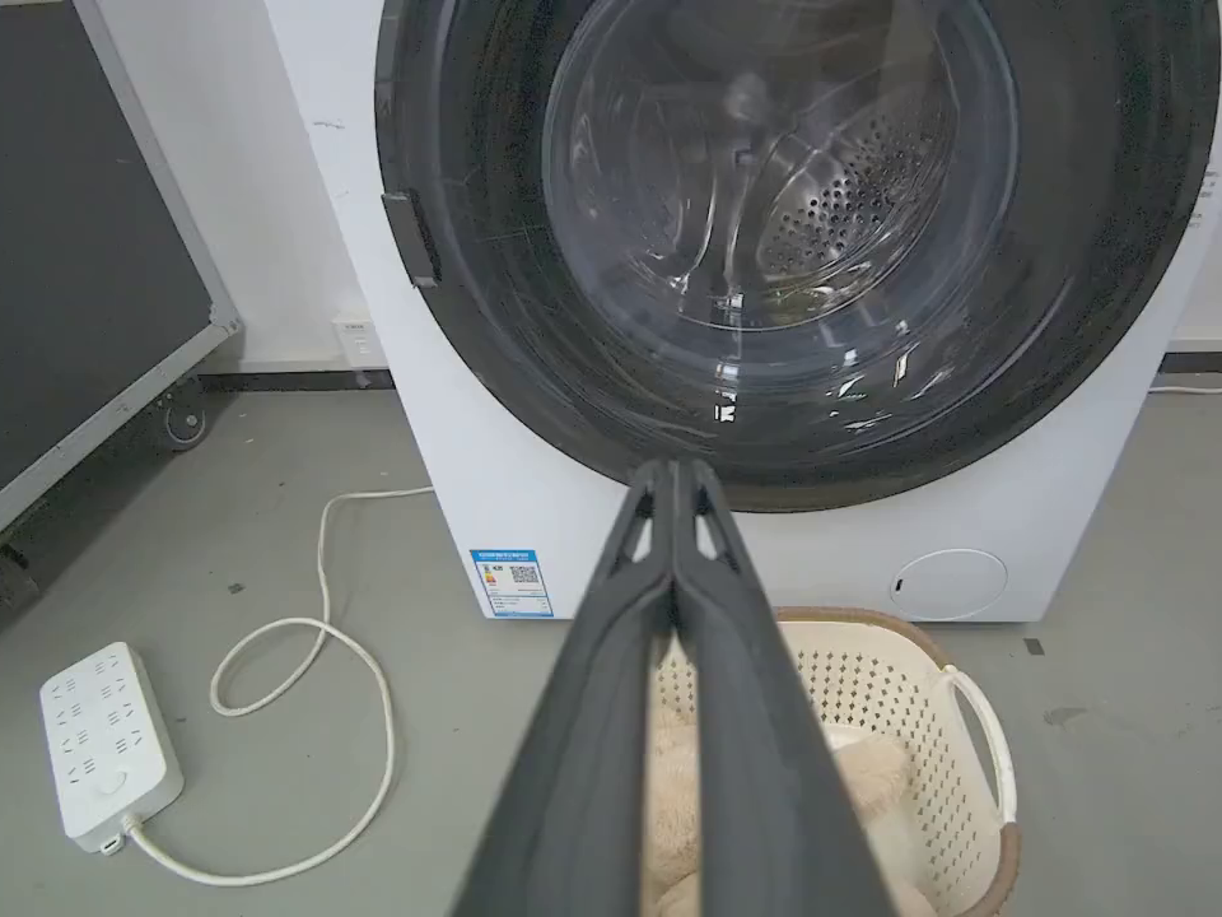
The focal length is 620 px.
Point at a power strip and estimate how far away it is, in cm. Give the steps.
Position in the image: (116, 774)
Edge pixels: (53, 769), (166, 730)
Size in pixels = √((166 − 53)² + (769 − 730)²) = 120 px
Real size ≈ 11.3 cm
Depth = focal length × real size / size in pixels = 620 × 11.3 / 120 = 58.4 cm
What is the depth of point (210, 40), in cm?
85.4
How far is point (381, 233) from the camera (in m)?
0.432
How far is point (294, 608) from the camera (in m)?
0.774
